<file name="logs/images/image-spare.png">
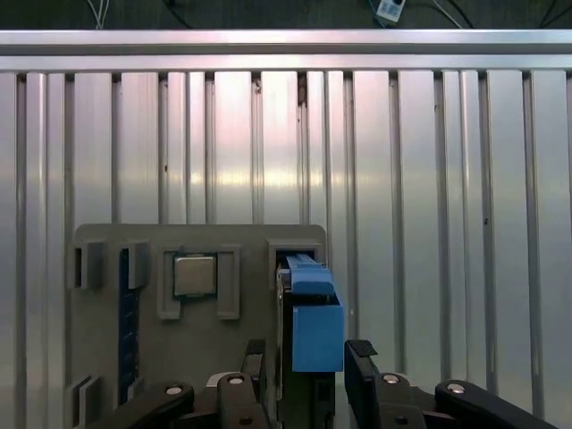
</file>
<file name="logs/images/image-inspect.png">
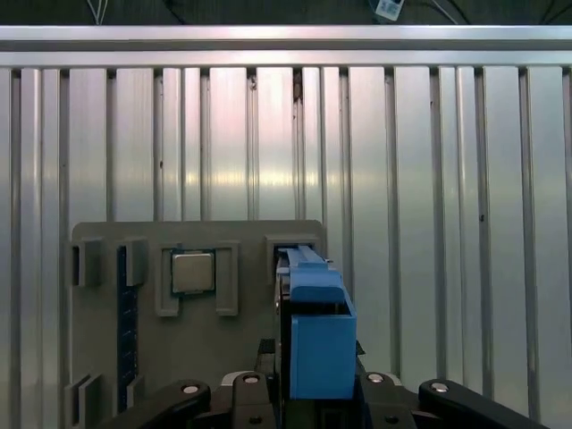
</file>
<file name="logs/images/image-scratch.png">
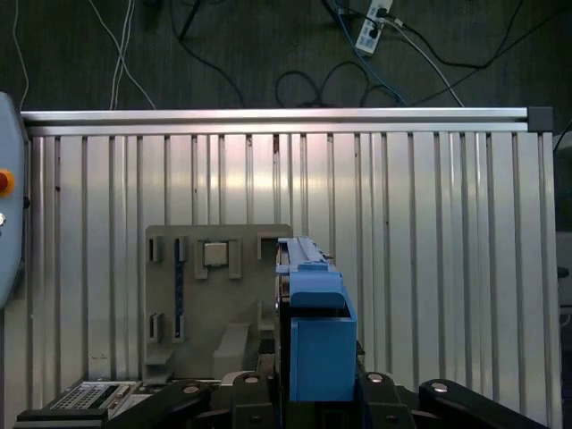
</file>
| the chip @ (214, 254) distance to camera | 49.8 centimeters |
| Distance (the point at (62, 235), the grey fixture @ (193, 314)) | 22.4 centimeters |
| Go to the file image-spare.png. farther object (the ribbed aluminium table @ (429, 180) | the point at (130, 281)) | the ribbed aluminium table @ (429, 180) |
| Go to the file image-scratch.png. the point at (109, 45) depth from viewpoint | 136.9 centimeters |
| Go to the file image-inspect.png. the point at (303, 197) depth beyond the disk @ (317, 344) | 19.3 centimeters |
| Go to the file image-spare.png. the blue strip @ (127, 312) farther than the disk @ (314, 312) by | 13.1 centimeters |
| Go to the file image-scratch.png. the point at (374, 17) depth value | 137.1 centimeters |
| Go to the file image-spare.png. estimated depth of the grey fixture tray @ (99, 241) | 28.4 centimeters |
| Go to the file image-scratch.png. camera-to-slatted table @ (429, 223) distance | 52.5 centimeters |
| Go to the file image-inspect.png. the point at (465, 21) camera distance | 118.6 centimeters |
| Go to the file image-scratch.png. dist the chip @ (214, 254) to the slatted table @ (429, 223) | 31.6 centimeters |
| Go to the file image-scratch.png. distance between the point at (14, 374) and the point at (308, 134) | 54.8 centimeters |
